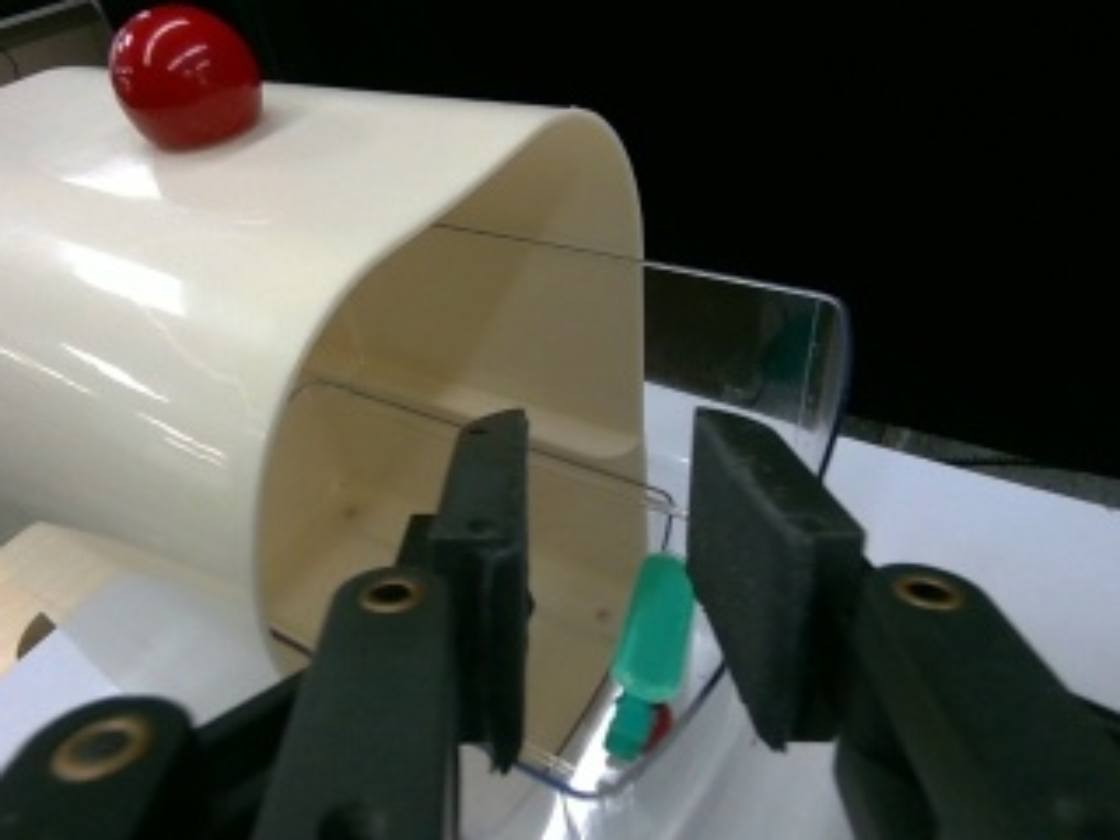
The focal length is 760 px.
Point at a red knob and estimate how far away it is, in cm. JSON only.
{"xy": [183, 71], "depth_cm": 13.7}
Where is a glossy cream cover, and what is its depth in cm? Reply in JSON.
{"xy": [127, 334], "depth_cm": 11.8}
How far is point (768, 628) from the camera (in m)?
0.079
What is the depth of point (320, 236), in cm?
11.6
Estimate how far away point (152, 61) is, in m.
0.136
